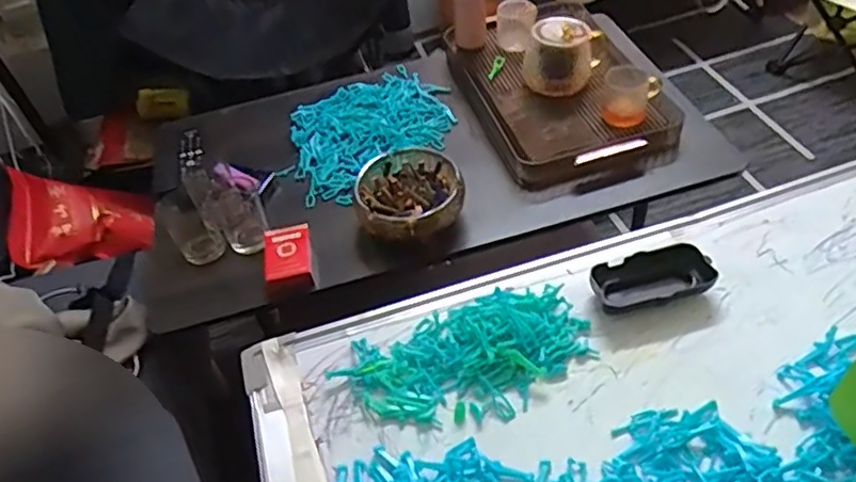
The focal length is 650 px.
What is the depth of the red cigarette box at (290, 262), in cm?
82.8
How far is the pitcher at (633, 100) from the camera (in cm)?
89.9
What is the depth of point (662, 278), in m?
0.596
